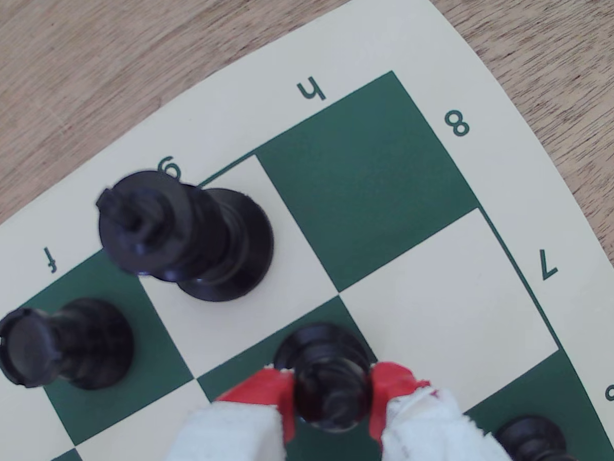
> ok so pixel (x=163, y=94) and pixel (x=35, y=349), which one is further away from the camera in this shot
pixel (x=163, y=94)
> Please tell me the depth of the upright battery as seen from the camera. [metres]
upright battery not visible
> Where in the image do you see a black rook, and how far from the camera (in metres)?
(x=60, y=346), 0.110 meters
> Does the gap between the lens and the tall black king exceed 0.07 meters? True or false?
true
